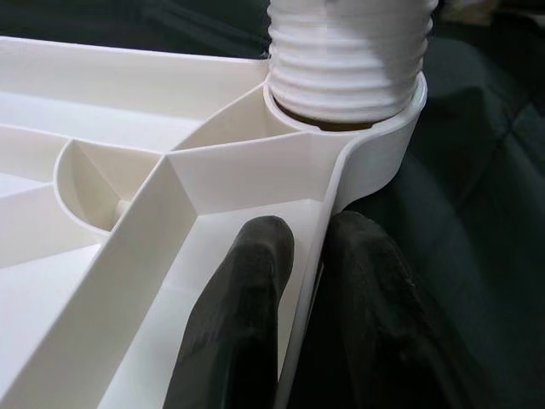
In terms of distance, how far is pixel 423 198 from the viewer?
149mm

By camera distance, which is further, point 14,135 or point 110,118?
point 110,118

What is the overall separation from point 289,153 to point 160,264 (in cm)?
6.3

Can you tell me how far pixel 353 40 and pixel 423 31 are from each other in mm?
22

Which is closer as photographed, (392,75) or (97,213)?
(392,75)

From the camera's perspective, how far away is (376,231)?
0.081 m

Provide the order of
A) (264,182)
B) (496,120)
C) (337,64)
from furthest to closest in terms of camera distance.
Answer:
1. (496,120)
2. (264,182)
3. (337,64)

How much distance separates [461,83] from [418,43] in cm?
11.8

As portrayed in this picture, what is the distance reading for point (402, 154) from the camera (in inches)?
5.56

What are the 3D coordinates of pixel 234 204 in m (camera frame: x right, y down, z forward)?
(-0.016, 0.002, 0.142)

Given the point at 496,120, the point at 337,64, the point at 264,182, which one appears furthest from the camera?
the point at 496,120

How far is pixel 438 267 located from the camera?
128 millimetres

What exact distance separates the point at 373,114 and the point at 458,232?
2.39 inches

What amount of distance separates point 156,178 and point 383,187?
0.095 meters

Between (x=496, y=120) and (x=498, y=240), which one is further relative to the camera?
(x=496, y=120)

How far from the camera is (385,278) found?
0.065m

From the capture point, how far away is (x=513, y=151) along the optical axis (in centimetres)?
16.2

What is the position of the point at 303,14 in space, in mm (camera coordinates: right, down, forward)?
(9, -53, 100)

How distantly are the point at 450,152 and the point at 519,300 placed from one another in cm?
7.4

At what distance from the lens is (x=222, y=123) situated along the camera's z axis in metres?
0.151

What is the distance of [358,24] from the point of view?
97 mm

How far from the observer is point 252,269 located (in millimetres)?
68

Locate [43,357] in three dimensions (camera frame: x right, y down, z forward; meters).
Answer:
(-0.058, 0.040, 0.089)
